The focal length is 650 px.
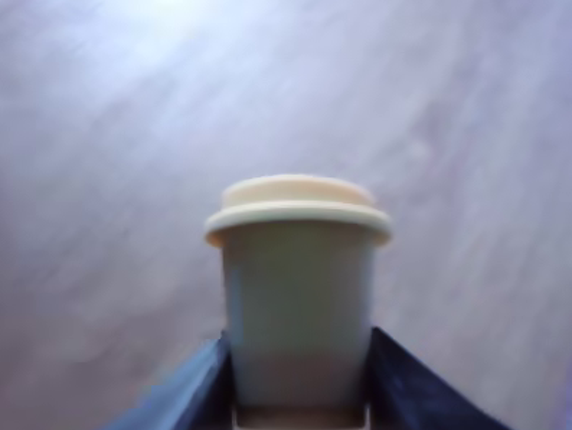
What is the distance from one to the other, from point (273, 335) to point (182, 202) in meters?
0.173

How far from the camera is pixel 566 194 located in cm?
28.7

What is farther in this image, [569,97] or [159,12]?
[159,12]

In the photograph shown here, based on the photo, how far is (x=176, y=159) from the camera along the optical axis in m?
0.296

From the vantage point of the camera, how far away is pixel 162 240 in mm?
268

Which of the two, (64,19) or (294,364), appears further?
(64,19)

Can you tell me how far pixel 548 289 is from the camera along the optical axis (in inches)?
10.12

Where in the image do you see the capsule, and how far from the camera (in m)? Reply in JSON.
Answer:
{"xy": [298, 295], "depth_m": 0.114}

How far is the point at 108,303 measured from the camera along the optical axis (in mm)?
250

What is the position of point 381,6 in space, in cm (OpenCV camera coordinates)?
(5.4, -11.8, 37.1)

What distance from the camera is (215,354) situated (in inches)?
4.66

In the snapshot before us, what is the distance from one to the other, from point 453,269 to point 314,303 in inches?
6.28

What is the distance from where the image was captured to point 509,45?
350 mm

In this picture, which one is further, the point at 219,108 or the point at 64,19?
the point at 64,19

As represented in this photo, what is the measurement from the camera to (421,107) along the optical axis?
0.318 metres

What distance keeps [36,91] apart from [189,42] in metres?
0.083

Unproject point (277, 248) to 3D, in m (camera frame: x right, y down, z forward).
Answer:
(-0.002, 0.006, 0.114)
